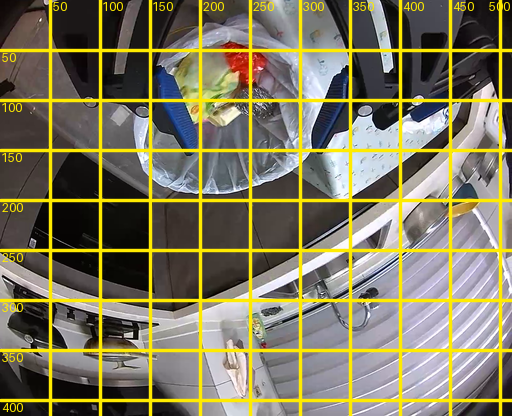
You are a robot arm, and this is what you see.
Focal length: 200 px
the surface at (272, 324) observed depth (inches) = 42.9
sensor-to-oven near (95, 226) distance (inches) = 25.2
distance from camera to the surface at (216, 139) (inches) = 15.8
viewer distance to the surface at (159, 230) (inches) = 39.4
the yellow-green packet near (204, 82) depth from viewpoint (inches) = 9.5
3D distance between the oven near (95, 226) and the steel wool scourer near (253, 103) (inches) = 31.5
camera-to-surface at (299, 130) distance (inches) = 10.5
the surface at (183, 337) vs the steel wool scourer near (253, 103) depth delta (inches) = 19.1
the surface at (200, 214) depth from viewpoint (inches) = 36.9
